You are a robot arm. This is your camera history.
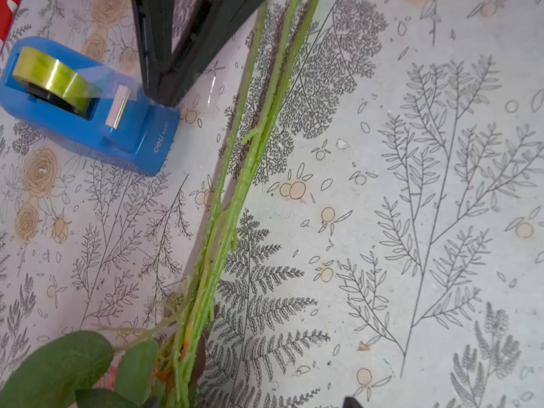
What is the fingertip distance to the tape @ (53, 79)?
Something like 20.6 cm.
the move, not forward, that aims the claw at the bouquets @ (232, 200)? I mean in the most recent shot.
Go 1.3 cm to the left and 3.3 cm up.
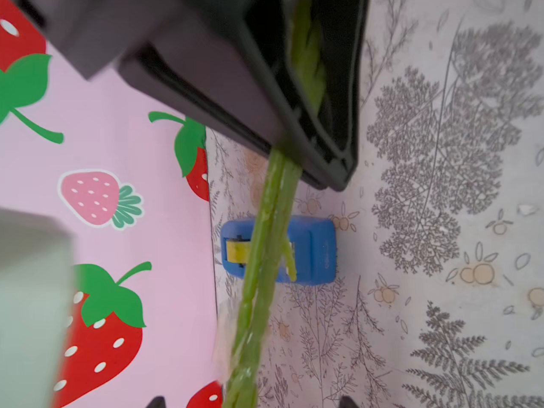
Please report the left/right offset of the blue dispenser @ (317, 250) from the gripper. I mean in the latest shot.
Something like 4.9 cm to the right.
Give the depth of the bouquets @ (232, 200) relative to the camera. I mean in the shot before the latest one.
It's 17.1 cm away.
